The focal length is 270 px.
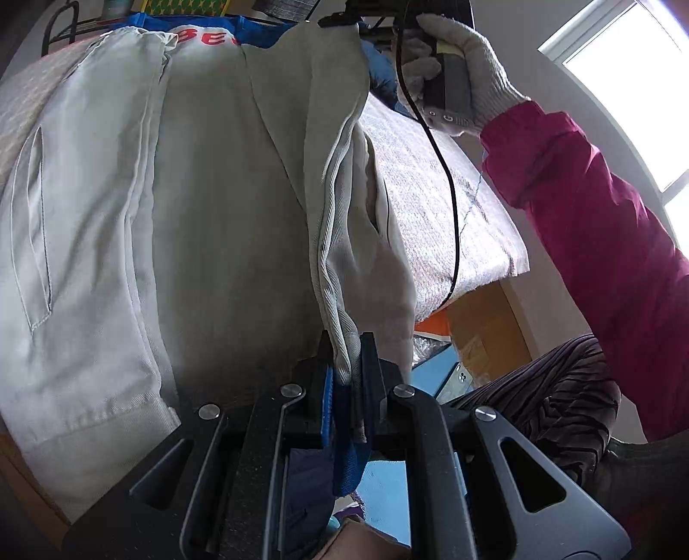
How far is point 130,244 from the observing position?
0.102 metres

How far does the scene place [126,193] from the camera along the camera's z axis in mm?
109

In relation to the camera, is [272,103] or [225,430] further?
[272,103]

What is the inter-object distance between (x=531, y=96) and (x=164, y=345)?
143.7 cm

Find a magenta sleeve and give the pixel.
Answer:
[603,237]

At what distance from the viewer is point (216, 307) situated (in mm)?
135

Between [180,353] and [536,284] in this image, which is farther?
[536,284]

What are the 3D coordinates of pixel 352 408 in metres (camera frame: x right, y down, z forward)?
(0.003, 0.052, 0.094)

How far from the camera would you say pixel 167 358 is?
105 mm

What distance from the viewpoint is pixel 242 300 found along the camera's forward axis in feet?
0.478

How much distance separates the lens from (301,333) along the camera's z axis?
0.155 metres

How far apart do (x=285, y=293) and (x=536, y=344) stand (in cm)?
135.3

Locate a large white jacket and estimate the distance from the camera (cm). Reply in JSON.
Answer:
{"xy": [194, 216], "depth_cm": 15.0}

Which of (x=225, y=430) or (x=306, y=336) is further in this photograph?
(x=306, y=336)

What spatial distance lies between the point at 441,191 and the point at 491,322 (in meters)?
0.794

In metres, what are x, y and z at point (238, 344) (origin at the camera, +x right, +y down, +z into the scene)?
(-0.058, 0.038, 0.133)

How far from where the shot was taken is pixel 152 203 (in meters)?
0.132

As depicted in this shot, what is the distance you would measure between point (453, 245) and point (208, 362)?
0.305 metres

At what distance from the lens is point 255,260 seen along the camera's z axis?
0.162 m
